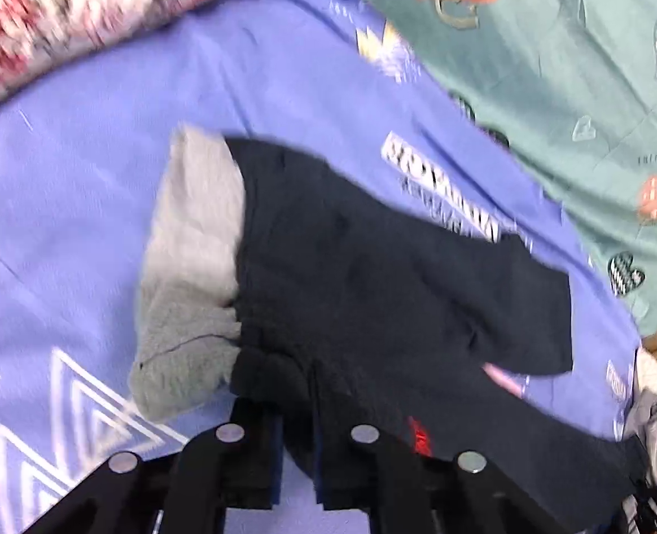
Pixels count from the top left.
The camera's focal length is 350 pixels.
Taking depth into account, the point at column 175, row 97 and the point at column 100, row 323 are 19.7 cm apart.
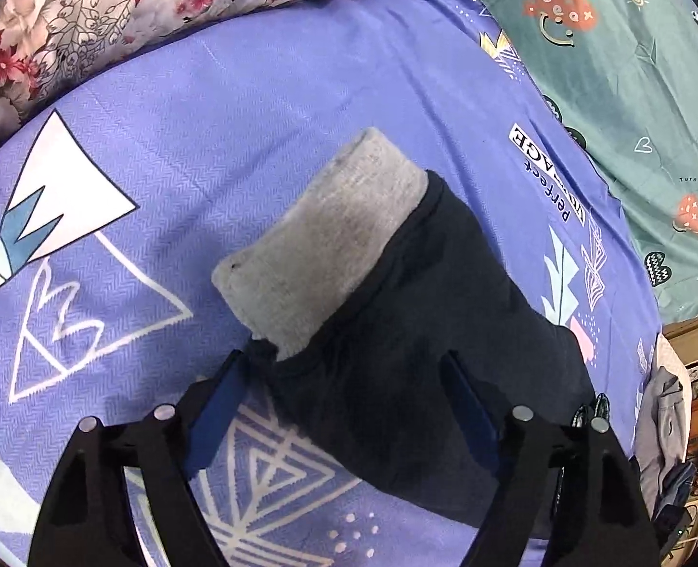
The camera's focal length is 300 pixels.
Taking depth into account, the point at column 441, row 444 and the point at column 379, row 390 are 4.1 cm apart.
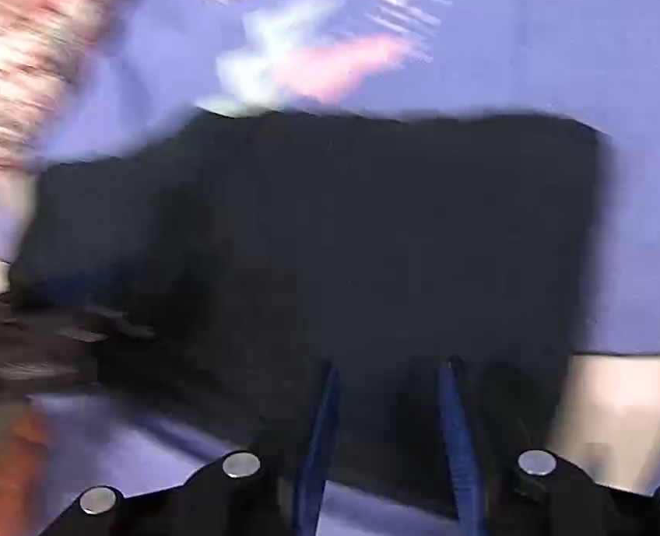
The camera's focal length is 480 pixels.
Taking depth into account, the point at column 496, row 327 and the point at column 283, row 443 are 8.7 cm apart.
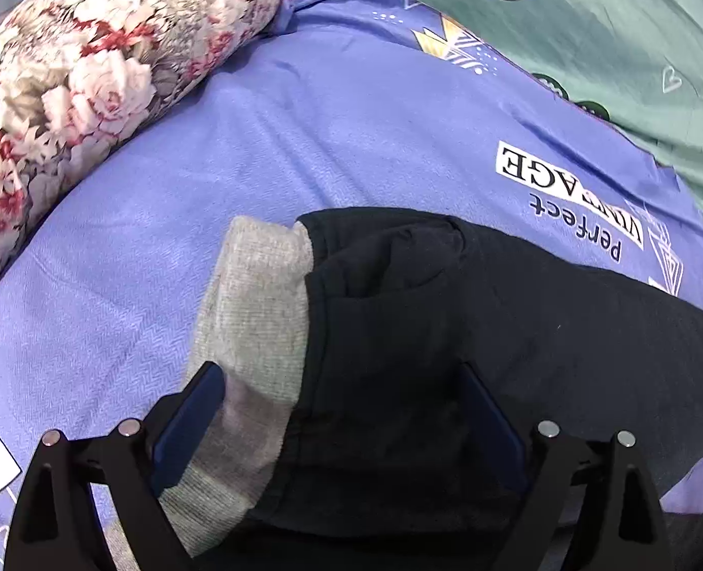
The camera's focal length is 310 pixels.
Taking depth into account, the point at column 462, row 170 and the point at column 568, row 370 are 14.4 cm apart.
